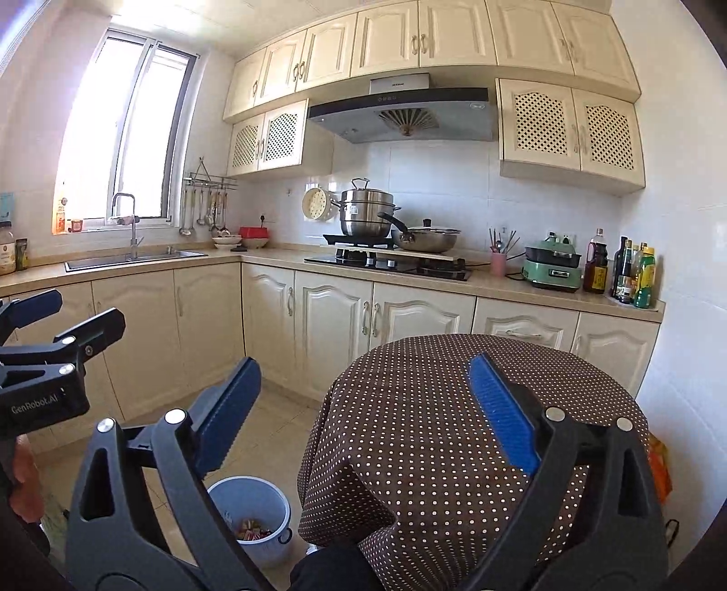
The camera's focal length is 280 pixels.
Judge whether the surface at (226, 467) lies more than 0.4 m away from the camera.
Yes.
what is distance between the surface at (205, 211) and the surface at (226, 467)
Somewhere around 1.624 m.
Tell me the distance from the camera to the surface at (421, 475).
Estimated at 0.238 m.
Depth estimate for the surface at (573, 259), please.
It's 0.857 m away.
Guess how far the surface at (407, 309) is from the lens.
Approximately 1.063 m.
